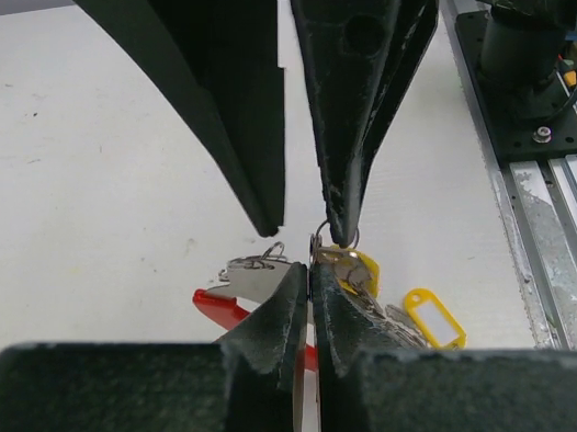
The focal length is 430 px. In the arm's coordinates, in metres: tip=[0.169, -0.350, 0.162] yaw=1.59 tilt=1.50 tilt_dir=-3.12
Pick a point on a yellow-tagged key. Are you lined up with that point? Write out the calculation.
Yellow-tagged key: pixel (440, 328)
Spot straight below the gripper: (349, 384)
Gap right in the image ≈ 0.060 m
Gap up in the image ≈ 0.032 m
Image right, in the arm's axes = (cos(yaw), sin(yaw)) = (cos(1.59), sin(1.59)) = (-0.019, 1.000)
Image up, in the arm's axes = (-sin(yaw), cos(yaw)) = (-1.000, -0.019)
Move = gap right × image right + gap up × image up = 0.060 × (-0.019, 1.000) + 0.032 × (-1.000, -0.019) = (-0.033, 0.059) m
Goal = tip + move = (0.169, -0.350) + (-0.033, 0.059) = (0.136, -0.291) m
Distance to move = √((-0.033)² + 0.059²) = 0.068 m
Lined up (within 0.02 m)? 0.068 ≥ 0.02, so no
